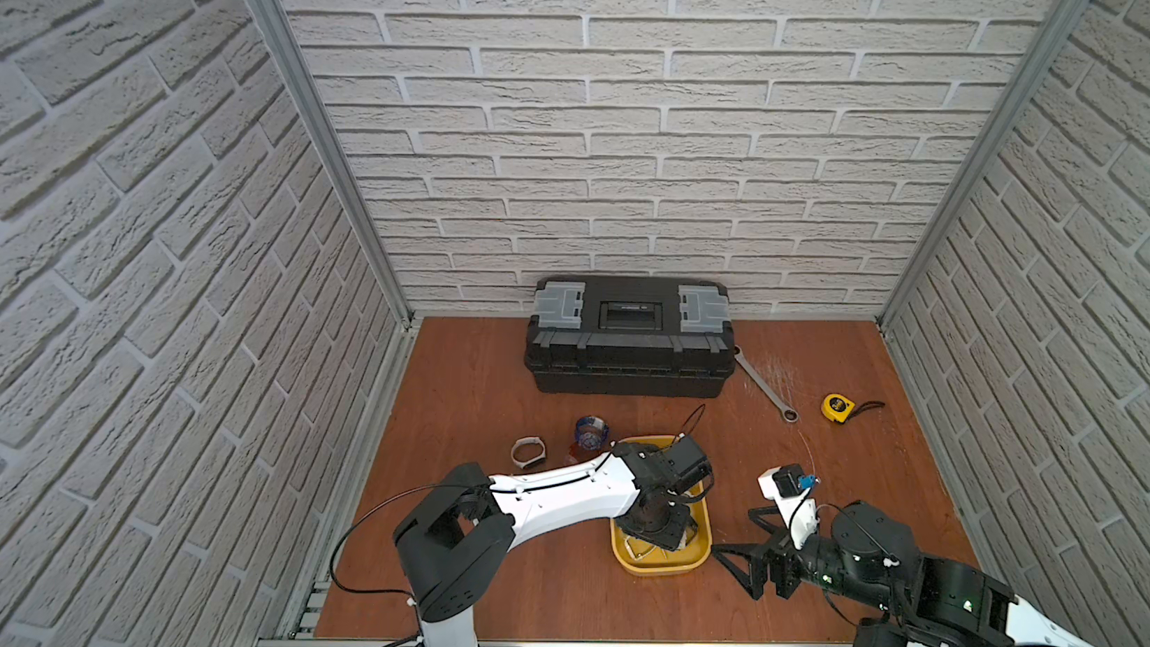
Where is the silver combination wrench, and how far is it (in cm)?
(789, 415), 105.4 cm
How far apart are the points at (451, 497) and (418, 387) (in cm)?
68.4
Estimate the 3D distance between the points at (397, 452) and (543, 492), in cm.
60.8
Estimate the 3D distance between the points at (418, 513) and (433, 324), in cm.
81.2
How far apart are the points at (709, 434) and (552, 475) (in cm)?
54.9
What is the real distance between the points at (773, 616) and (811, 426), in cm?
39.0
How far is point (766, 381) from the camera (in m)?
1.112
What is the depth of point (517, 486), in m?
0.501
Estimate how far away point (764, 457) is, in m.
0.998
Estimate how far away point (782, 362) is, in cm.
114.8
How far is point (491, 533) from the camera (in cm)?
45.1
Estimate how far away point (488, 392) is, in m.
1.104
